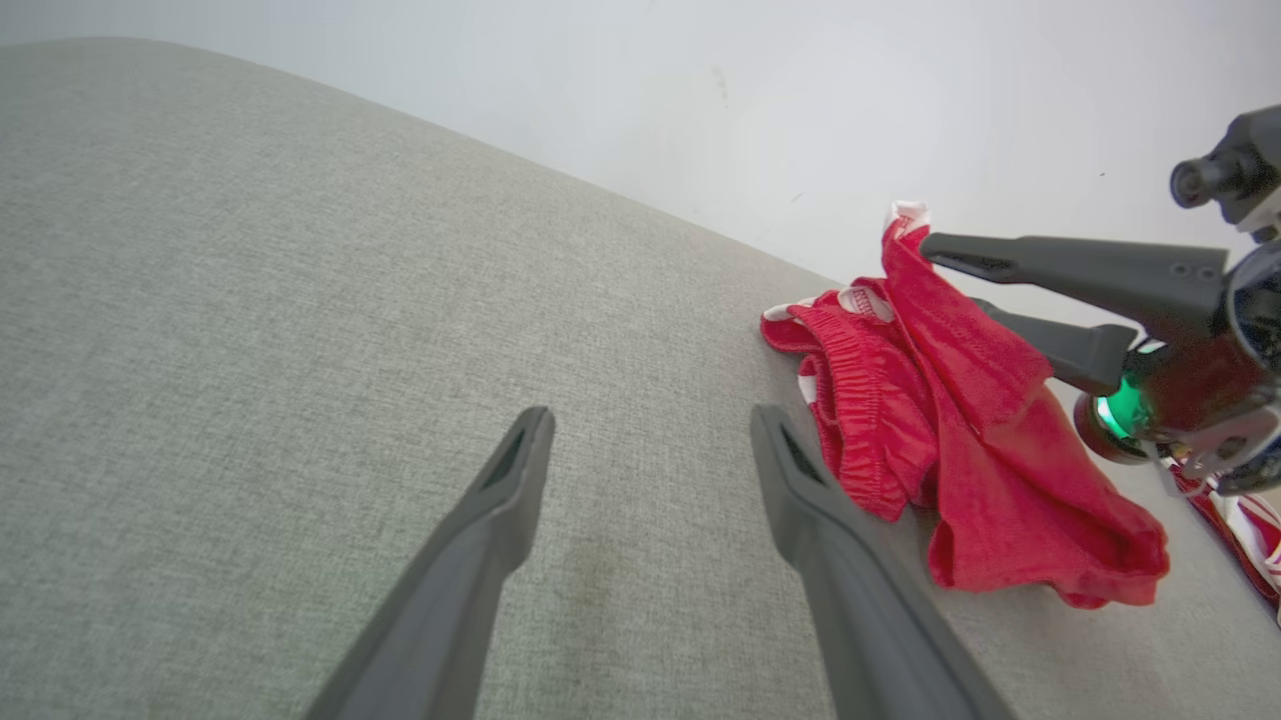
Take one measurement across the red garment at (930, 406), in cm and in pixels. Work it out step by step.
Actual size ≈ 16.7 cm
Edge pixels: (838, 292), (1092, 607)
Size in the image = √((1092 - 838)² + (607 - 292)²) = 405 px
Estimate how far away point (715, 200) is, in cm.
64.7
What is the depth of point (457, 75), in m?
0.553
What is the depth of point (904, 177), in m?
0.628
